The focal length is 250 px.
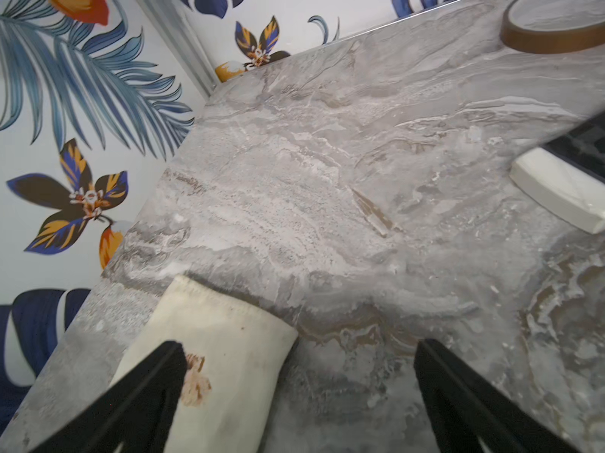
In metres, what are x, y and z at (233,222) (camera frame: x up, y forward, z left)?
(0.004, 0.254, 0.069)

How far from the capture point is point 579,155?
0.152 metres

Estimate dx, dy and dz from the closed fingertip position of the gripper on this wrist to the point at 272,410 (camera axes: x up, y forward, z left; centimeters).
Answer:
(-5.4, 5.5, 1.7)

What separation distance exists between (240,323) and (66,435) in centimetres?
11.9

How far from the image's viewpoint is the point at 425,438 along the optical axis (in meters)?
0.124

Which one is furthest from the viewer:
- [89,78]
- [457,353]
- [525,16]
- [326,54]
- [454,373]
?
[326,54]

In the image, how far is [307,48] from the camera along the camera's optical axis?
0.437 m

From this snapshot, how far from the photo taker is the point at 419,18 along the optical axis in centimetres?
35.2

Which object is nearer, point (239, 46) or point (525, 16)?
point (525, 16)

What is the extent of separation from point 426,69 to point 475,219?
0.643ft

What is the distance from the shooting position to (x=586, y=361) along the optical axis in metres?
0.117

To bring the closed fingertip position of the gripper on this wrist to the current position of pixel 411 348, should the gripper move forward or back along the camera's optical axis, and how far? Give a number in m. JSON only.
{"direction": "forward", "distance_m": 0.047}

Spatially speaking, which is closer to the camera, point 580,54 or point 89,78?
point 580,54

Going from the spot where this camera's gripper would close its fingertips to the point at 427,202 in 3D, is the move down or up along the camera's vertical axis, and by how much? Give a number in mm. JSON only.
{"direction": "up", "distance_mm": 63}

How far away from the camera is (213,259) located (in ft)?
0.774

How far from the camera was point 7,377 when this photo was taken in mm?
239

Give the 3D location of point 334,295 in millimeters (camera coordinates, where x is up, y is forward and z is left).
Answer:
(-44, 176, -22)

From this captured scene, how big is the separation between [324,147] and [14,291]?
33.9 centimetres

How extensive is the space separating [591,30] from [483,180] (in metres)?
0.162

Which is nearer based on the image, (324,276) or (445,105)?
(324,276)

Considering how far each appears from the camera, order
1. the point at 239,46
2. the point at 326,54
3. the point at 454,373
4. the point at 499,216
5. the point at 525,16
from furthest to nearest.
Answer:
the point at 239,46 → the point at 326,54 → the point at 525,16 → the point at 499,216 → the point at 454,373

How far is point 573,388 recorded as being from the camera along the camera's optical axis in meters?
0.115

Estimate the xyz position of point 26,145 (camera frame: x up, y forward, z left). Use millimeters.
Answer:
(83, 269, 300)

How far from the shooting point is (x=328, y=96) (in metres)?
0.323

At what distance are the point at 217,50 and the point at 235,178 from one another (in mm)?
325

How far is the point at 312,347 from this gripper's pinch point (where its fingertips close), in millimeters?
70

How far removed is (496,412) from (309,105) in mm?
327
